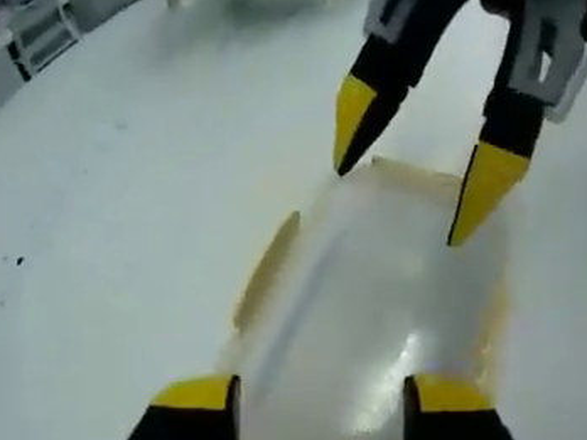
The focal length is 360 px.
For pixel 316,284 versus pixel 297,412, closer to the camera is pixel 297,412.
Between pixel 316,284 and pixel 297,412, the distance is 88 millimetres.
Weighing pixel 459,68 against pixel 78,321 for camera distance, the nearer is pixel 78,321.
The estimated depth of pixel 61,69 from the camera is 661 millimetres.
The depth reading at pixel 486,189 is 124 millimetres.
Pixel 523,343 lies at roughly 185 millimetres from the camera.
